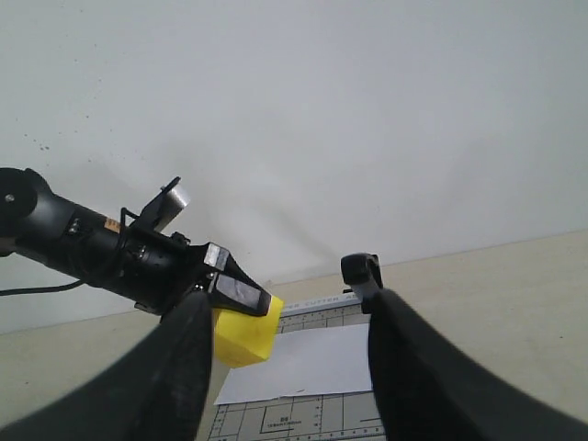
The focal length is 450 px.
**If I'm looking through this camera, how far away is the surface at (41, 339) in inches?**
32.7 inches

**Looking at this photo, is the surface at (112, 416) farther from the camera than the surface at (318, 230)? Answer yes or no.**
No

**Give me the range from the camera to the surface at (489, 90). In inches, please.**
24.2 inches

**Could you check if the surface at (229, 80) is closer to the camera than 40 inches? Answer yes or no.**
Yes

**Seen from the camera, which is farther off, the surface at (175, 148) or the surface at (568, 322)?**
The surface at (175, 148)

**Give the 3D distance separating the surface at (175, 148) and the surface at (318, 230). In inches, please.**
10.2 inches

